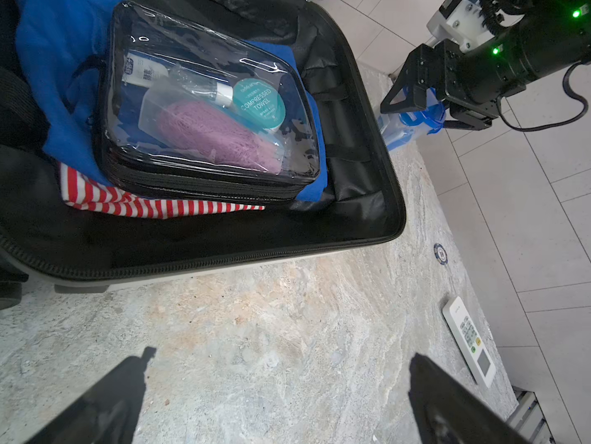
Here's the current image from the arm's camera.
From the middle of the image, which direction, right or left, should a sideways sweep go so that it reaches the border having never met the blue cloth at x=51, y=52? Right.
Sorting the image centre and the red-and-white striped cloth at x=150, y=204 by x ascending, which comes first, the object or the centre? The object.
